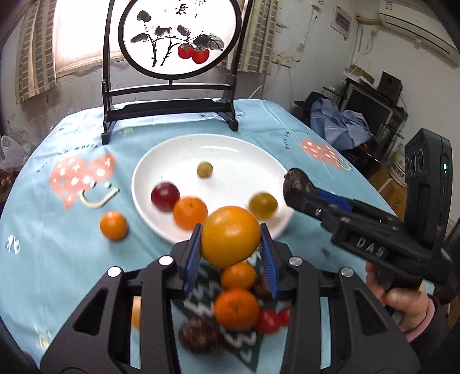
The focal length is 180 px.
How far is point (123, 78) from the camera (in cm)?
74.8
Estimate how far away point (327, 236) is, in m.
0.25
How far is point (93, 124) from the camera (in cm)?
39.0
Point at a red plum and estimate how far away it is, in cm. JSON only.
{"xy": [164, 196], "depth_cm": 21.4}
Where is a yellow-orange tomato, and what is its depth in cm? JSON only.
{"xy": [230, 234], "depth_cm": 9.5}
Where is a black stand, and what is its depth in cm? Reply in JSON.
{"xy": [172, 109], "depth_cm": 43.0}
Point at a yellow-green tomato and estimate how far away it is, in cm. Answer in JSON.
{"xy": [262, 205], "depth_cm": 23.4}
